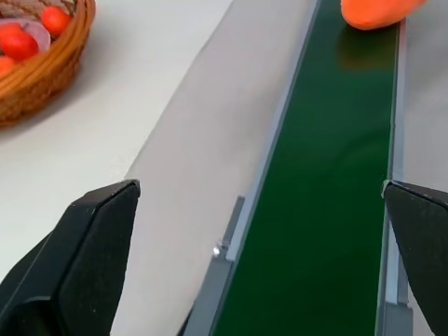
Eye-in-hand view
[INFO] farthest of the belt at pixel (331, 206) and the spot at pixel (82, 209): The belt at pixel (331, 206)
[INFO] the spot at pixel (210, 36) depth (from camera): 46.3 cm
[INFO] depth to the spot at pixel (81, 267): 6.5 cm
